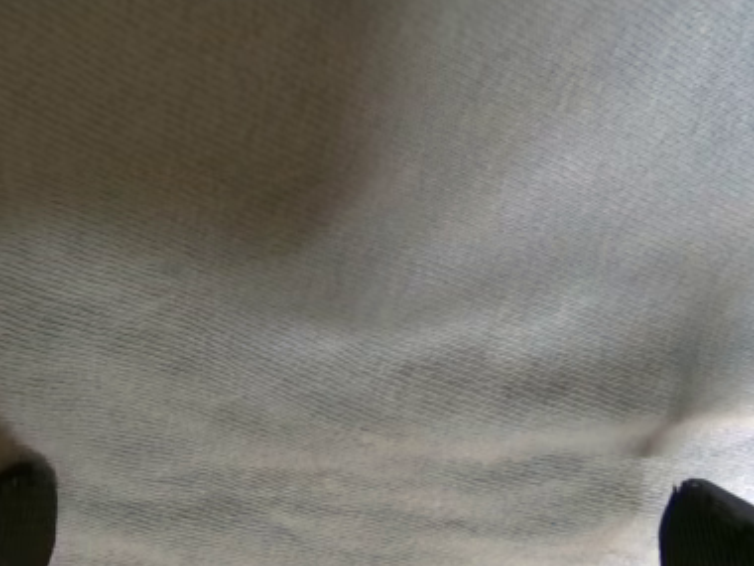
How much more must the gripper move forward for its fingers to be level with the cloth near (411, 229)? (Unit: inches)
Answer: 0.2
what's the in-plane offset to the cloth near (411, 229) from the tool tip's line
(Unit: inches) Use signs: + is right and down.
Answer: 0.3, -1.6
